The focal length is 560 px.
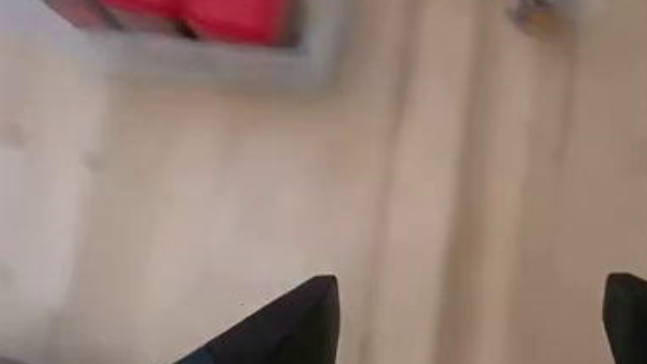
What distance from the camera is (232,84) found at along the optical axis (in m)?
0.389

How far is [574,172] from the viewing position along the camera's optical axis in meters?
0.365

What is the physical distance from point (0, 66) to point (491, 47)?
32.5cm

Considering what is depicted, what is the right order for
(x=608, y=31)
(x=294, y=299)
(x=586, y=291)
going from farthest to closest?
(x=608, y=31), (x=586, y=291), (x=294, y=299)

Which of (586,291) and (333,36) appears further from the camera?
(333,36)

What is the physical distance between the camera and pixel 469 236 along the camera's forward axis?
36.2cm

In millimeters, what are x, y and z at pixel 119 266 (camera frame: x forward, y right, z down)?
(372, -126, 54)

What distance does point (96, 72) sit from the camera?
0.395 m

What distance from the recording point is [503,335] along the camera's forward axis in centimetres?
35.0

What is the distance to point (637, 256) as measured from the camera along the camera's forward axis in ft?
1.156

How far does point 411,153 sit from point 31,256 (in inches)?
9.77

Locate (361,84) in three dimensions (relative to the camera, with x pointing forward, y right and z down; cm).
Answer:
(38.4, 2.7, -6.6)

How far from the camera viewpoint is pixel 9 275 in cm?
37.5

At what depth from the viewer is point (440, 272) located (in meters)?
0.359

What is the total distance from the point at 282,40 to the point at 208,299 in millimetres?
178

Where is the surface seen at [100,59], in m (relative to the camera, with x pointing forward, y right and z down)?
(0.396, -0.144, -0.080)

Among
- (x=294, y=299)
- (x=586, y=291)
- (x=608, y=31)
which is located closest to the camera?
(x=294, y=299)

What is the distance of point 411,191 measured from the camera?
0.370 meters

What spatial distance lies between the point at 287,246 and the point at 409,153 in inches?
3.99

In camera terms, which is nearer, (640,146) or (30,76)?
(640,146)

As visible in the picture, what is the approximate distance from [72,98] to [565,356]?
365mm

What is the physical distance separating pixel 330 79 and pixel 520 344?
219mm
